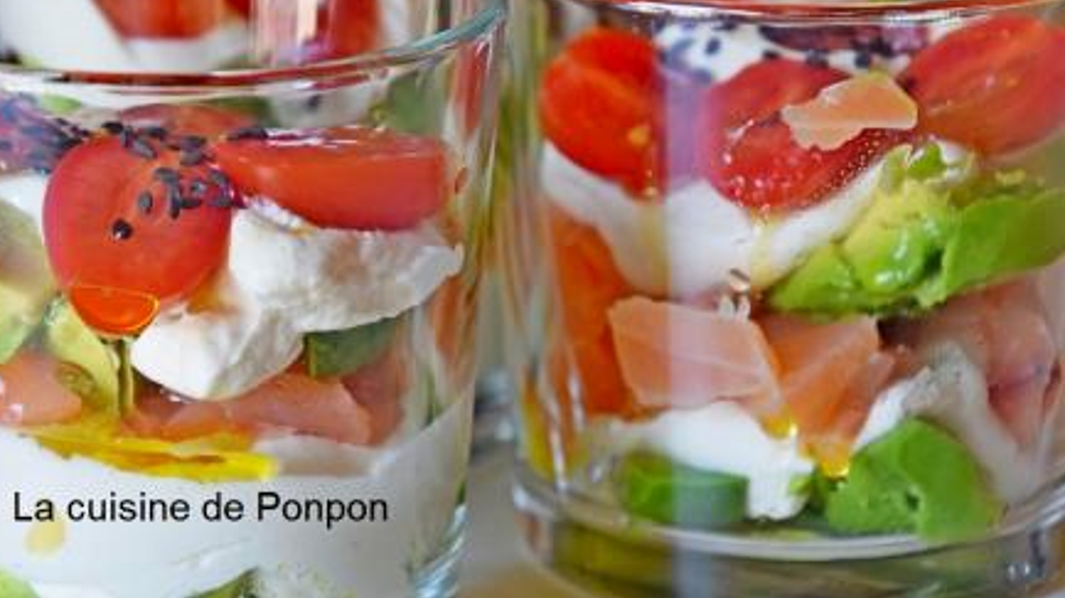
- Measure the green avocado chunk at (930, 244) to the cherry tomato half at (340, 175), straight line. Answer in meters.
- They're about 0.080 metres apart.
- depth of the whipped cheese layer at (173, 550)
Answer in meters.
- Approximately 0.533 metres.
- What's the range from the camera to the smoked salmon slice at (293, 409), in meters?
- I'd estimate 0.534 metres.
- Along the viewing direction, how far away is the cherry tomato half at (340, 175), in meters?
- It's about 0.527 metres away.
- At what distance from the camera does the clear glass tumbler at (163, 308) appear, in meters?
- 0.524 metres from the camera.
- Where along the depth axis is the green avocado chunk at (930, 244), counting from the camera, in meters?
- The camera is 0.554 metres from the green avocado chunk at (930, 244).
- Range to the glass rim at (166, 82), in meters?
- It's roughly 0.517 metres from the lens.
- the depth at pixel (421, 446), in meters?
- 0.550 metres, roughly.
